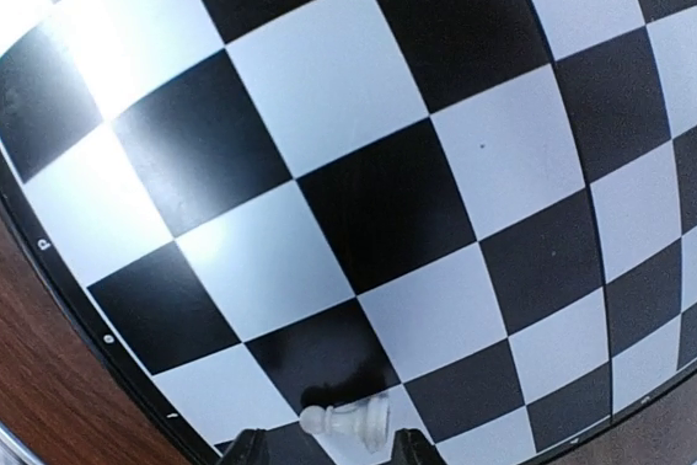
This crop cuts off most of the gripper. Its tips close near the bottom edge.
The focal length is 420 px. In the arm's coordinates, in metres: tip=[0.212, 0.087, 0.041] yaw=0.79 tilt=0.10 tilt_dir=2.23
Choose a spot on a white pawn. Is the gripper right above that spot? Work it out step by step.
White pawn: pixel (362, 421)
Going straight down, the gripper lands at: (328, 405)
Offset right in the image ≈ 0.008 m
Offset up in the image ≈ -0.003 m
Image right, in the arm's axes = (cos(yaw), sin(yaw)) = (cos(0.79), sin(0.79)) = (0.704, 0.710)
Image up, in the arm's axes = (-sin(yaw), cos(yaw)) = (-0.710, 0.704)
Move = offset right × image right + offset up × image up = 0.008 × (0.704, 0.710) + (-0.003) × (-0.710, 0.704) = (0.008, 0.004) m
Target = tip + move = (0.212, 0.087) + (0.008, 0.004) = (0.220, 0.091) m
Distance to move = √(0.008² + 0.004²) = 0.009 m
Lined up (within 0.02 m)? 0.009 < 0.02, so yes
